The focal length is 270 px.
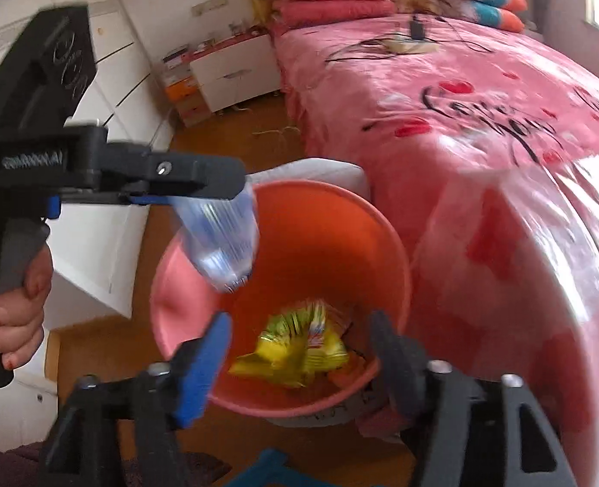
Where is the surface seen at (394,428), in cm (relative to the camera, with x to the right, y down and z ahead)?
(12.6, 24.7, 27.4)

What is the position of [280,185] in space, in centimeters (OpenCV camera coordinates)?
(-1.8, -5.6, 25.1)

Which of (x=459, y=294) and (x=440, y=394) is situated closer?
(x=440, y=394)

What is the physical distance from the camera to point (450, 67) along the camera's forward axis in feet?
1.53

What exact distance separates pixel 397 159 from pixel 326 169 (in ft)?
0.31

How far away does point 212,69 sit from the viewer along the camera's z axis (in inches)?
49.38

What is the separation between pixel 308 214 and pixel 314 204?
0.01m

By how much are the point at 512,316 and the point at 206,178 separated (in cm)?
20.5

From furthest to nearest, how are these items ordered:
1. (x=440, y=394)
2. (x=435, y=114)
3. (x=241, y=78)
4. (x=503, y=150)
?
1. (x=241, y=78)
2. (x=435, y=114)
3. (x=503, y=150)
4. (x=440, y=394)

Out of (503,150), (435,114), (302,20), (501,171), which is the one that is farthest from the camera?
(302,20)

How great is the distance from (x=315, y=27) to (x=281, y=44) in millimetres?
196

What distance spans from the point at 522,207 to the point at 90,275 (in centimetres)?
105.4

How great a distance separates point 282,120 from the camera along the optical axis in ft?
4.21

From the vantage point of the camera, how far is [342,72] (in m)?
0.51

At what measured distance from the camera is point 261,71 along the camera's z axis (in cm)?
134.3

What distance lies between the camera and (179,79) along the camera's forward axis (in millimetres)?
1299

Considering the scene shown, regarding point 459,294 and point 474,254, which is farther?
point 459,294

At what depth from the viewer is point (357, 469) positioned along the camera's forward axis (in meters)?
0.45

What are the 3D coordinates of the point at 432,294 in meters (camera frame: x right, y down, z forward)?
(0.116, 0.044, 0.209)

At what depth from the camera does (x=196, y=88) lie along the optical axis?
4.502 feet

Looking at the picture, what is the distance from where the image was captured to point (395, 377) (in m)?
0.08

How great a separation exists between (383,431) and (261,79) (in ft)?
5.60

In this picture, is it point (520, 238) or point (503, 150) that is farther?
point (503, 150)
